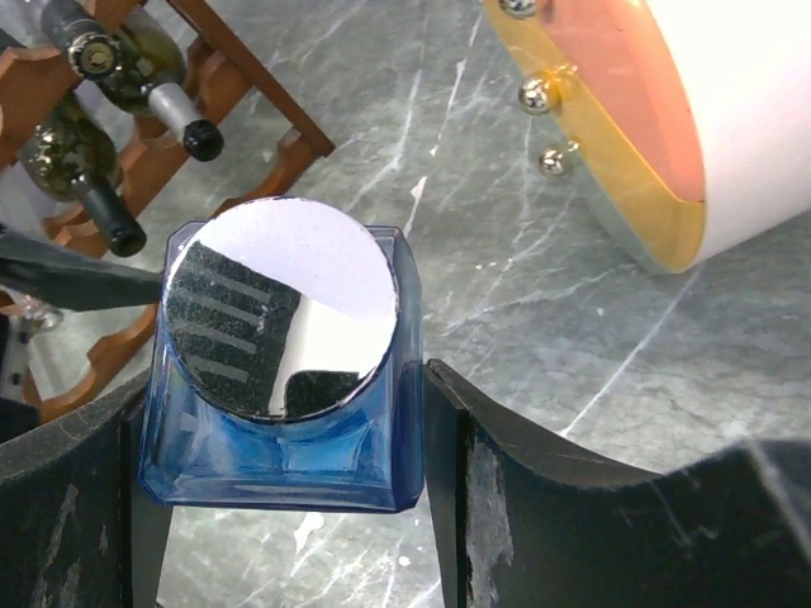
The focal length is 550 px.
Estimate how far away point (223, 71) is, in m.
0.418
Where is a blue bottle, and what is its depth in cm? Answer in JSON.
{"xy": [284, 404], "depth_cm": 9.6}
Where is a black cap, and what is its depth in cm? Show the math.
Pixel: (203, 138)
Edge pixels: (193, 122), (212, 159)
Span in the image = sqrt((212 - 193)^2 + (159 - 122)^2) = 42 px
True span: about 2.9 cm
Depth = focal length * true span / span in the image = 550 * 2.9 / 42 = 38.0 cm
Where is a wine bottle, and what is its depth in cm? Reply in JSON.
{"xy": [69, 158], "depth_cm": 44.7}
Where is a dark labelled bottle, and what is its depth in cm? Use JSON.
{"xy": [94, 57], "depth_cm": 31.2}
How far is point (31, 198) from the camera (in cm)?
51.5
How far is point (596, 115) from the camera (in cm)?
25.7
